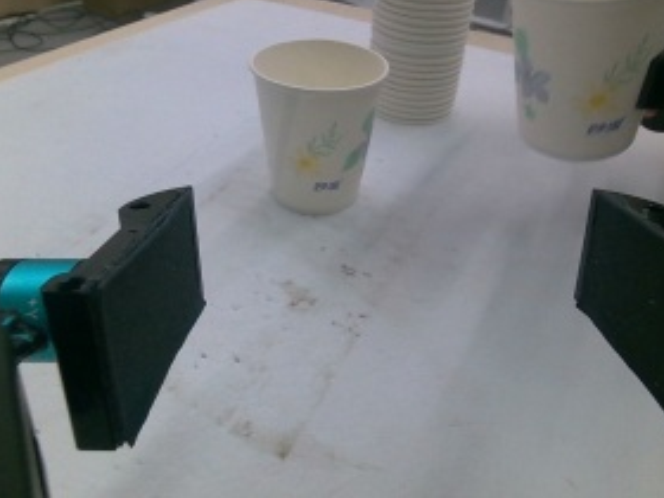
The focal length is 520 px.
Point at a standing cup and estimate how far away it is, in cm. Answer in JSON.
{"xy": [318, 117], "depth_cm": 25.1}
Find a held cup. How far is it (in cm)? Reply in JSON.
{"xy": [601, 41], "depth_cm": 18.7}
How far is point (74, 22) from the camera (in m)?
2.270
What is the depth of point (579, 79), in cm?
20.0
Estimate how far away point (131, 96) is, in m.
0.405
